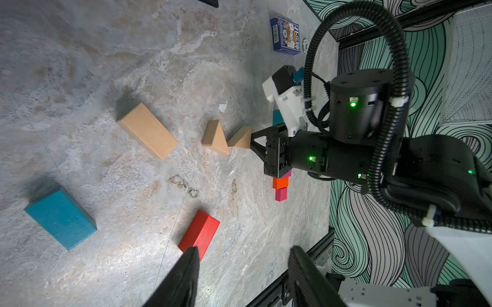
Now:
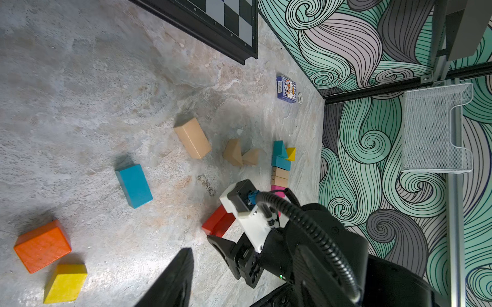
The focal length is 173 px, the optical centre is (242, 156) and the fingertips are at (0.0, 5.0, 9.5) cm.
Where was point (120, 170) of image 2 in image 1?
[38, 200]
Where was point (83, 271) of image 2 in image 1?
out of view
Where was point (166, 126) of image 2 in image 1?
[103, 121]
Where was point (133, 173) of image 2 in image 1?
[54, 202]
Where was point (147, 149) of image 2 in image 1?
[79, 160]
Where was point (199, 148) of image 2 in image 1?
[159, 145]
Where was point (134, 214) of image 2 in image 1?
[81, 248]
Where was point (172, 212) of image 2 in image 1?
[139, 231]
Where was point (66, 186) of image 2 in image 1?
out of view
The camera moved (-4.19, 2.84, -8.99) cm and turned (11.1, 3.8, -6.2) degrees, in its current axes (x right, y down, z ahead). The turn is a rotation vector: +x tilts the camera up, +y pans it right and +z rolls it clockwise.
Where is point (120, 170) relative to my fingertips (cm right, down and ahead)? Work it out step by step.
Same point in image 1: (38, 200)
Lens distortion: small
Without the rotation = (38, 200) rotated by (-11.1, -3.8, 6.2) degrees = (-13, 217)
Disparity in x = -13 - 120 = -133 px
Pixels from centre = -13 - 242 = -255 px
Depth = (focal length * move right - pixels from centre * move ahead) / disparity = (173 * (-4.19) - (-255) * (-8.99)) / (-133) = (-724.87 - 2292.45) / (-133) = -3017.32 / (-133) = 22.7 cm
Right of the camera ≈ -16.1 cm
Down from the camera ≈ 1.7 cm
From the fingertips = (right, down, depth) - fingertips = (-16.1, 1.7, 22.7) - (0.0, 5.0, 9.5) = (-16.1, -3.3, 13.2) cm
Would the fingertips close on that exact spot? no
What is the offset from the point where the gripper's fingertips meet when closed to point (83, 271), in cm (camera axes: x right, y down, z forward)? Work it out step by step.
Same point in image 1: out of view, so can't triangulate
Estimated depth ≈ 18.9 cm
Right of the camera ≈ -17.6 cm
Down from the camera ≈ 11.9 cm
From the fingertips = (right, down, depth) - fingertips = (-17.6, 11.9, 18.9) - (0.0, 5.0, 9.5) = (-17.6, 6.9, 9.4) cm
Would the fingertips close on that exact spot? no
